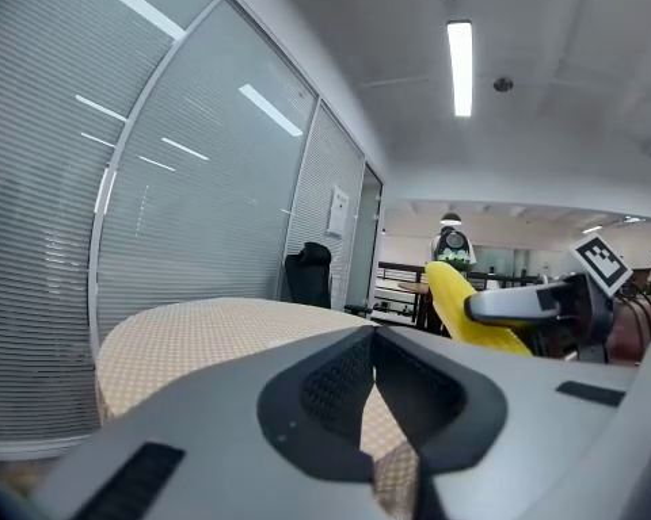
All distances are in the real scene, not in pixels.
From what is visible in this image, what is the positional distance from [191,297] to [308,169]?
1.195 metres

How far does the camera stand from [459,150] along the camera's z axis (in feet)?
8.201

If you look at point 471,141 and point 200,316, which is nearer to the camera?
point 200,316

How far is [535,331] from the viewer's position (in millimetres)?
117

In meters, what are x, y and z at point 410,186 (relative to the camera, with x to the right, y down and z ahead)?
(1.343, -1.178, 2.944)

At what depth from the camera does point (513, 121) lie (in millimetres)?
1886

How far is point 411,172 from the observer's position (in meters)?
2.925

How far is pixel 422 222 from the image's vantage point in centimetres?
370.8

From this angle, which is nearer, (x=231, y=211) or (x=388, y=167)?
(x=231, y=211)

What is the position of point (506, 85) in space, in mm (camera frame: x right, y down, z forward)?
(1621, -1589, 1006)

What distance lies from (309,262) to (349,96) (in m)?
1.853

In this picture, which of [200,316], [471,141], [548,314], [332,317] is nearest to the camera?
[548,314]

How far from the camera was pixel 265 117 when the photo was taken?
110.9 centimetres

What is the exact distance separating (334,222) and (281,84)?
1268mm

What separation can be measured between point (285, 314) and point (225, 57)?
4.523 feet

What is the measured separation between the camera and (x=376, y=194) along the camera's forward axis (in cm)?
305.3

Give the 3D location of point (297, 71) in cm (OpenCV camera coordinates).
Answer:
(-27.6, -139.6, 117.5)

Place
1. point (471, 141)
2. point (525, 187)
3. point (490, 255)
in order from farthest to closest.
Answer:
point (490, 255) > point (471, 141) > point (525, 187)

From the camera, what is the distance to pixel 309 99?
138.1 cm

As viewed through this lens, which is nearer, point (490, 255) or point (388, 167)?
point (388, 167)

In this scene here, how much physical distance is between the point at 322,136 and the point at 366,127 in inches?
41.57

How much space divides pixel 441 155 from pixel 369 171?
1.280 m

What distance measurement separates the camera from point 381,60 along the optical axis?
1731 mm
